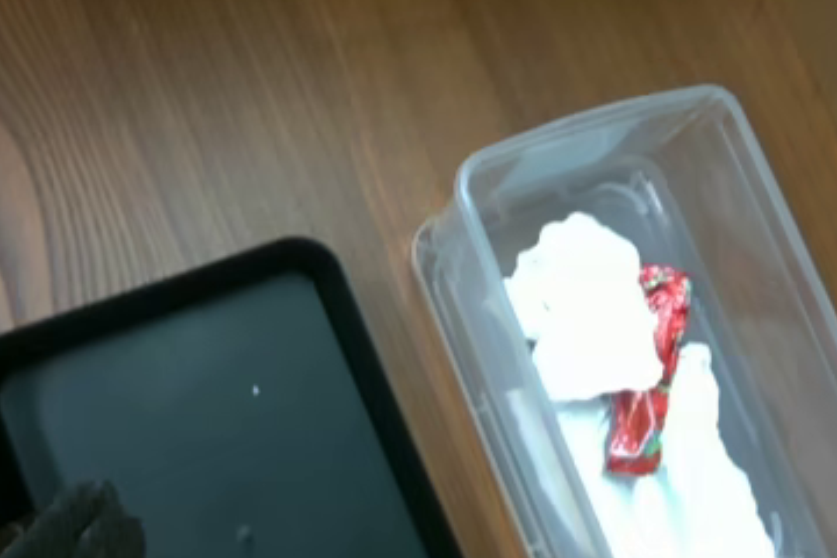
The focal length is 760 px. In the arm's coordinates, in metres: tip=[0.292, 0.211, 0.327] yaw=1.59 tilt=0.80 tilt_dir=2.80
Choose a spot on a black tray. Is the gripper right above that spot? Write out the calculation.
Black tray: at (198, 391)
Spot straight below the gripper: (284, 480)
Gap right in the picture ≈ -0.047 m
Gap up in the picture ≈ 0.045 m
Picture right, in the arm's axes = (cos(yaw), sin(yaw)) = (cos(1.59), sin(1.59)) = (-0.019, 1.000)
Picture up, in the arm's axes = (-sin(yaw), cos(yaw)) = (-1.000, -0.019)
Move = gap right × picture right + gap up × picture up = -0.047 × (-0.019, 1.000) + 0.045 × (-1.000, -0.019) = (-0.044, -0.048) m
Target = tip + move = (0.292, 0.211) + (-0.044, -0.048) = (0.248, 0.163) m
Length of the move = √((-0.044)² + (-0.048)²) = 0.065 m
Lined up (within 0.02 m)? 0.065 ≥ 0.02, so no
